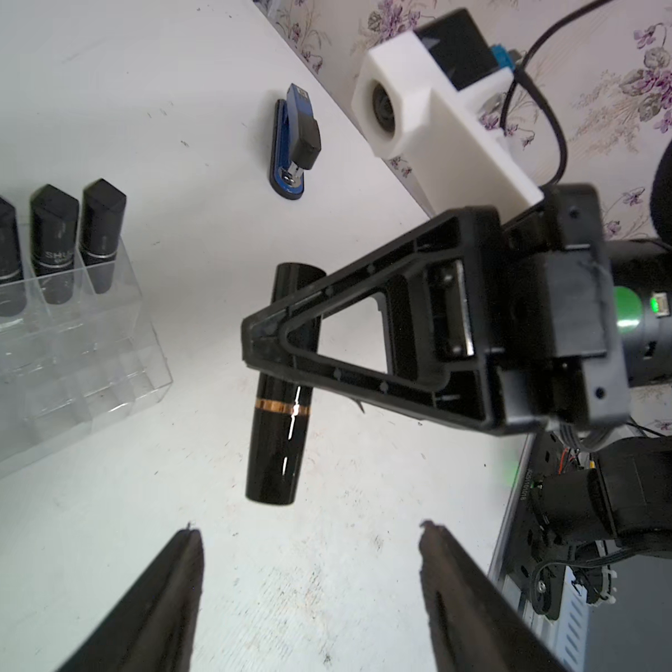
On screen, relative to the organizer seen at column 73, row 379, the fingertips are lower.
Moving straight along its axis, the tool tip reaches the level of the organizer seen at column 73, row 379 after 138 millimetres.
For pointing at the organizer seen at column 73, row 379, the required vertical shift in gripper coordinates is down.
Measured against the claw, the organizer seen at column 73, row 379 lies left.
